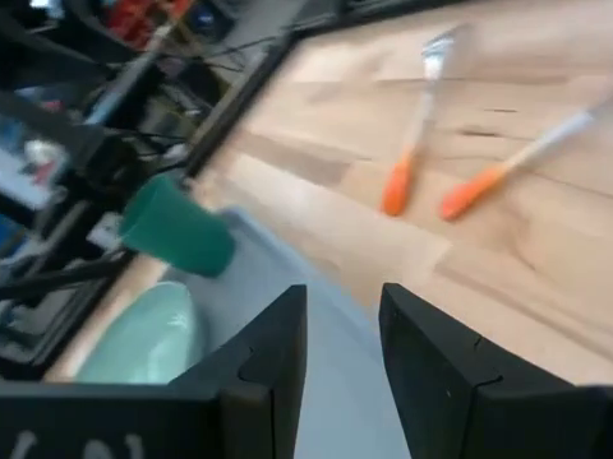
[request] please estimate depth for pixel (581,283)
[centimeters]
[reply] 19.4
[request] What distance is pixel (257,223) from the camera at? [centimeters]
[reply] 41.0
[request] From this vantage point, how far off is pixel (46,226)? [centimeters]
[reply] 121.7
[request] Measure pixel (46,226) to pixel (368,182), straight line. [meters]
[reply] 1.195
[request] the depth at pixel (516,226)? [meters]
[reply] 0.234
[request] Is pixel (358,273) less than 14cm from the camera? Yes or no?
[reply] No
